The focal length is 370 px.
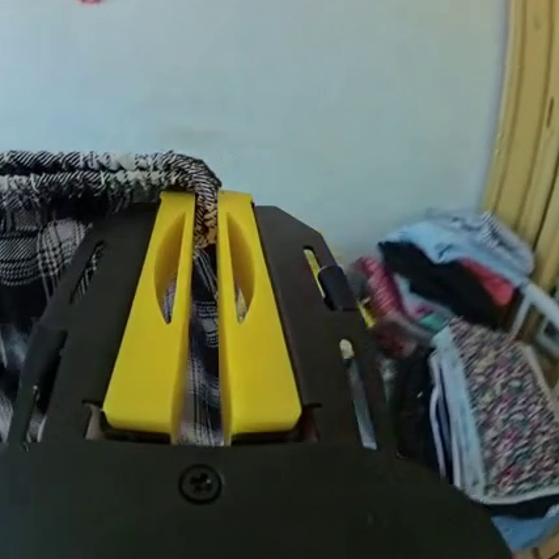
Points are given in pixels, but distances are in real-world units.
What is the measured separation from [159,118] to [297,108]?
1.513ft

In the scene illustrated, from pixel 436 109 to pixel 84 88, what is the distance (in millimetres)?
1243

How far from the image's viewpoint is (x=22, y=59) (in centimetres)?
87.2

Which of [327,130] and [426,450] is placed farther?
[327,130]

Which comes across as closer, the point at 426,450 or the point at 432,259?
the point at 426,450

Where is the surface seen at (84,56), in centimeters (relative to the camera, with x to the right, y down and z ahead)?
(-61.2, -70.8, 91.6)

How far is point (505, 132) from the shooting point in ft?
3.967

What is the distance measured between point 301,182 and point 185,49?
0.593m

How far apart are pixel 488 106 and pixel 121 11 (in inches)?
54.37

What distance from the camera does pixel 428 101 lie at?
1180 mm

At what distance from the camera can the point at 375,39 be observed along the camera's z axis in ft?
3.443

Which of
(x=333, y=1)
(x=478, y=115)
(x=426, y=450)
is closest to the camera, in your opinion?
(x=426, y=450)

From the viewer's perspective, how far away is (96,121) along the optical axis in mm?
1025

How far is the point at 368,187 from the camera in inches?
50.95

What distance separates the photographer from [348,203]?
4.291 ft

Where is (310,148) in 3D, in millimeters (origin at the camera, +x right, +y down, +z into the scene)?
(117, -432, 1191)

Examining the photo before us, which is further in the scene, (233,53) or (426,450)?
(233,53)

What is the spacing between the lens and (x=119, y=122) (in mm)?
1041

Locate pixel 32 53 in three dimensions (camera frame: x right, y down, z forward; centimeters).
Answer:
(-80.8, -73.9, 86.9)

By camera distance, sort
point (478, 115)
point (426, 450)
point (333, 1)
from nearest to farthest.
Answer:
point (426, 450), point (333, 1), point (478, 115)

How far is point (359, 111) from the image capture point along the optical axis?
45.62 inches

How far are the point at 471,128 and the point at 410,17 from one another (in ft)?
1.557

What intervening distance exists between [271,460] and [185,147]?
119.2 cm
